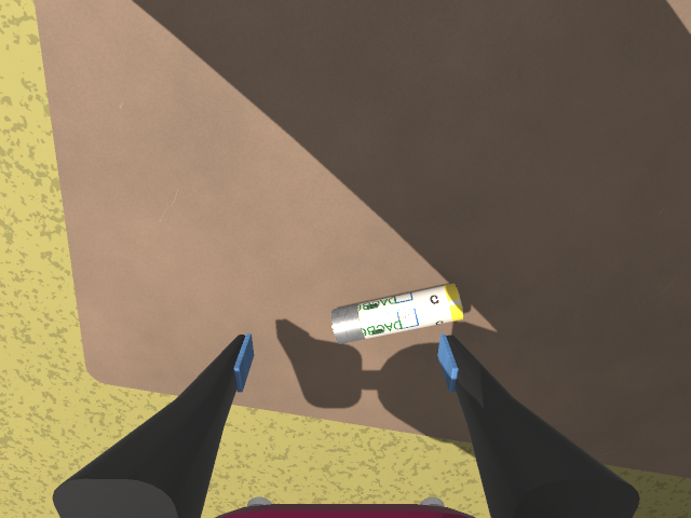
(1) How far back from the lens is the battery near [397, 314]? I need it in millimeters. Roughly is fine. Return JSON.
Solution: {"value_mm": 151}
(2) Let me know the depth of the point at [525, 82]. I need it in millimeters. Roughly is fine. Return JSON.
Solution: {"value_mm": 127}
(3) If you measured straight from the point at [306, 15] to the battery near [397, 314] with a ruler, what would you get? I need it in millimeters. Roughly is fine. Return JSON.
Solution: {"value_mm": 105}
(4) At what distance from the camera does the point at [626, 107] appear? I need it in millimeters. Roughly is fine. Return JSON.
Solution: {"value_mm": 129}
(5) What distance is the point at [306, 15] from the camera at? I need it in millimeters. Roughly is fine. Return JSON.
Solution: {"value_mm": 121}
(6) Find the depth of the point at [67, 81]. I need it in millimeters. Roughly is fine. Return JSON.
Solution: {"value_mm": 131}
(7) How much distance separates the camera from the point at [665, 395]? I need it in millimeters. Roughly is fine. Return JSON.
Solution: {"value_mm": 181}
